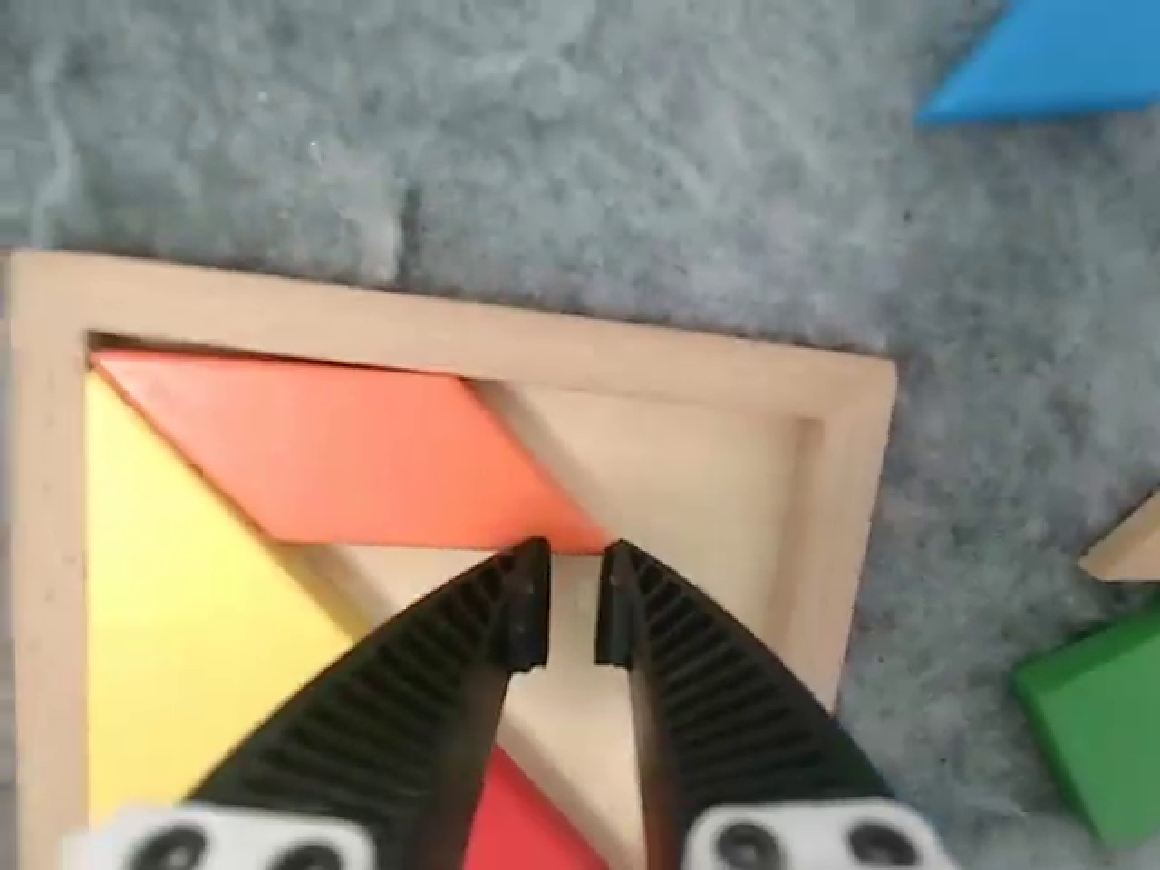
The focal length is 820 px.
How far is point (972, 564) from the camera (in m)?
0.14
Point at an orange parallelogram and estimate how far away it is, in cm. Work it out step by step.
Position in the image: (345, 454)
Opposite edges: (343, 542), (354, 366)
Apparent size = sqrt((354 - 343)^2 + (542 - 366)^2) = 176 px
Real size ≈ 2.8 cm
Depth = focal length * real size / apparent size = 820 * 2.8 / 176 = 13.0 cm
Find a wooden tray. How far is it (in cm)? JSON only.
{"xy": [544, 345], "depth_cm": 12.4}
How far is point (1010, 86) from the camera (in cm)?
11.7
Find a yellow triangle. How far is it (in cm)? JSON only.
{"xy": [182, 617], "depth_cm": 13.0}
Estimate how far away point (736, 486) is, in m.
0.14
